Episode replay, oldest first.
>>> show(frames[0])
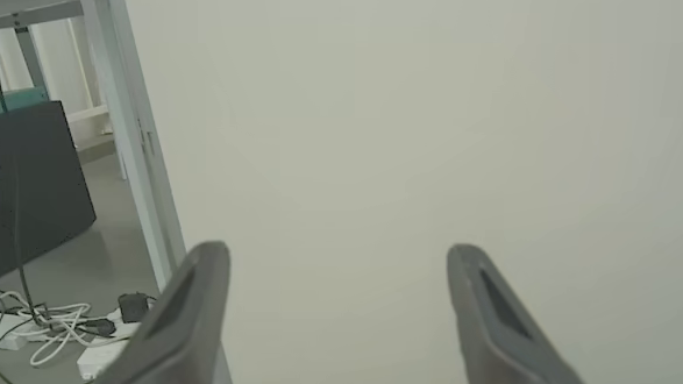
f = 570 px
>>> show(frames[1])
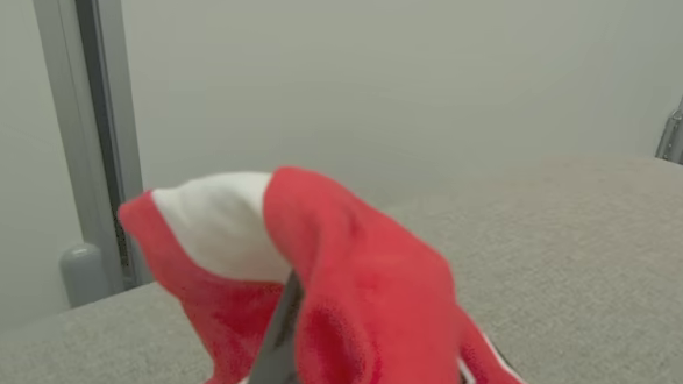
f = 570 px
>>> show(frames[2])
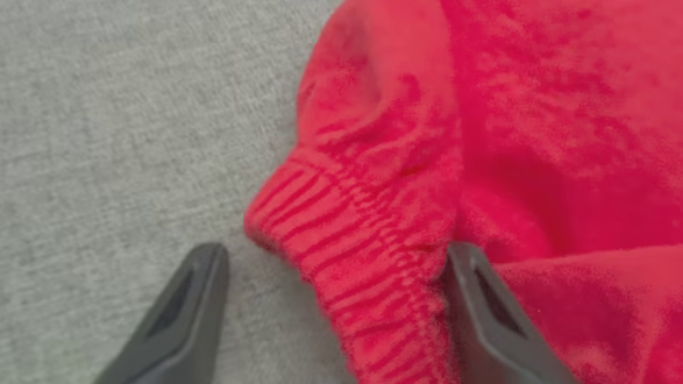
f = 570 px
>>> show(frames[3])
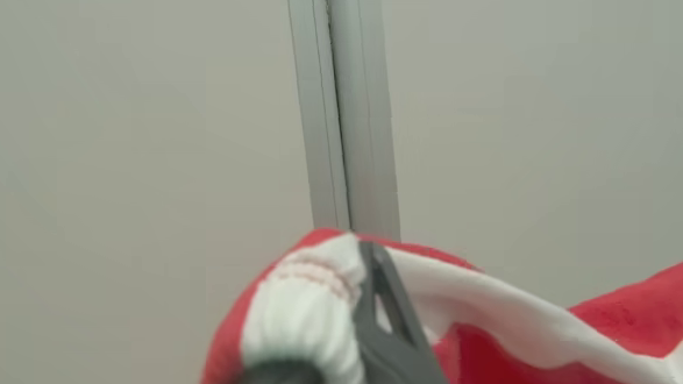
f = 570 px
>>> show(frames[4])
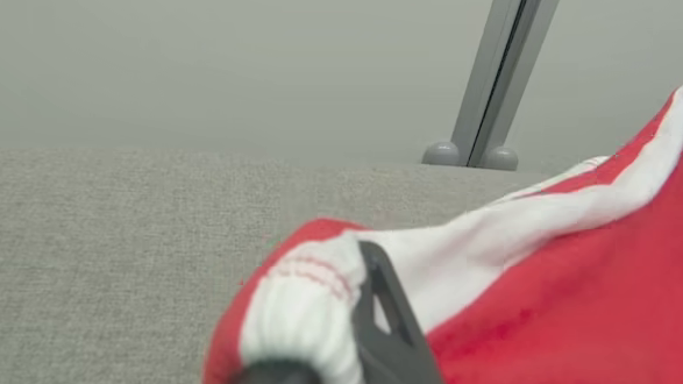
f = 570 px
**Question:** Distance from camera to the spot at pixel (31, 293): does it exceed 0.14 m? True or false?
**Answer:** True.

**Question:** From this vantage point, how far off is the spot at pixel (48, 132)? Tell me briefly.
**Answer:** 0.558 m.

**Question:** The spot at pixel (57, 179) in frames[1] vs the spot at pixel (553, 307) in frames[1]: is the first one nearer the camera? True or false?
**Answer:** False.

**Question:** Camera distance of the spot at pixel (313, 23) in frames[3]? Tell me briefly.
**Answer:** I'd estimate 0.392 m.

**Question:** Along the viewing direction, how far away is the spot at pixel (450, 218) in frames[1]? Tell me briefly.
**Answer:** Looks like 0.383 m.

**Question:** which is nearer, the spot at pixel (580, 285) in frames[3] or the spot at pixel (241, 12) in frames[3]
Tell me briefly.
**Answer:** The spot at pixel (241, 12) in frames[3] is closest.

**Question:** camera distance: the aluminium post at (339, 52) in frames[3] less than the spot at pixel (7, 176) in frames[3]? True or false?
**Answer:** False.

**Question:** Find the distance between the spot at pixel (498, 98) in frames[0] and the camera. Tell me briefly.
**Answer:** 0.559 m or so.

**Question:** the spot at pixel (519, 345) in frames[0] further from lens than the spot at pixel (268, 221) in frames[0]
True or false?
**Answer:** False.

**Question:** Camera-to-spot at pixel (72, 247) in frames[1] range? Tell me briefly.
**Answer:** Looks like 0.537 m.

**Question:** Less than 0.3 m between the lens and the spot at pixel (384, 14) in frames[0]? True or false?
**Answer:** False.

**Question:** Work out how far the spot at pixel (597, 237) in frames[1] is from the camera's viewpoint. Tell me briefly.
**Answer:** 0.360 m from the camera.

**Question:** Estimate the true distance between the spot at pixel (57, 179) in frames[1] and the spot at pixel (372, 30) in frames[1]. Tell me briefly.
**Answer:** They're about 0.348 m apart.

